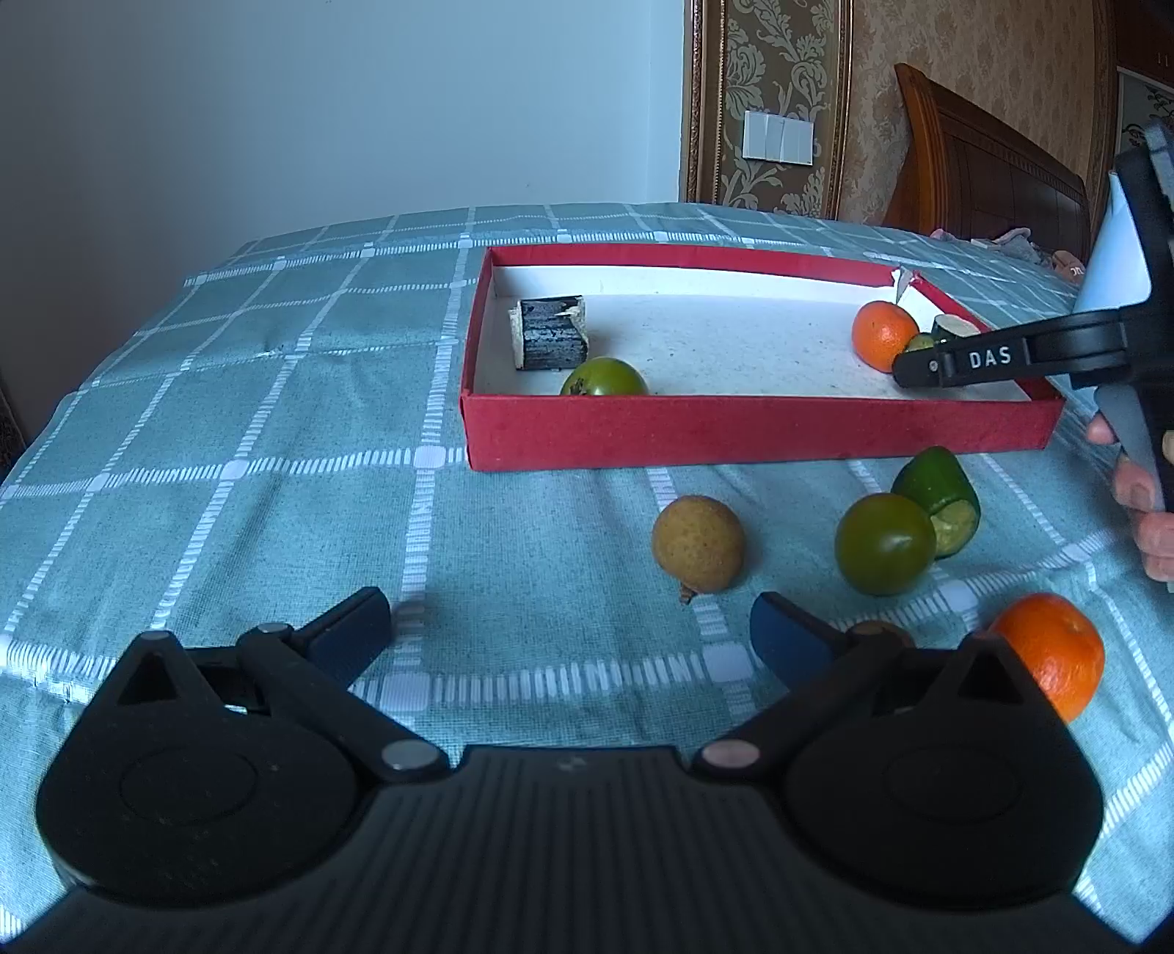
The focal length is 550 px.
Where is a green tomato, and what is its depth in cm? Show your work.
Position in the image: (601, 376)
Opposite edges: (569, 376), (640, 376)
Size in the image = 640 - 569 = 71 px
Real size ≈ 2.7 cm
Depth = focal length * real size / size in the image = 550 * 2.7 / 71 = 20.9 cm
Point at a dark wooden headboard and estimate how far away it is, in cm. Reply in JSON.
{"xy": [972, 177], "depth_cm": 97.1}
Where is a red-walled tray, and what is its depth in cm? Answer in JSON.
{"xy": [743, 326], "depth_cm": 31.4}
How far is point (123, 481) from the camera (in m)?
0.198
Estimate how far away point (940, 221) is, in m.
0.949
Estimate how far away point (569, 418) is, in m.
0.190
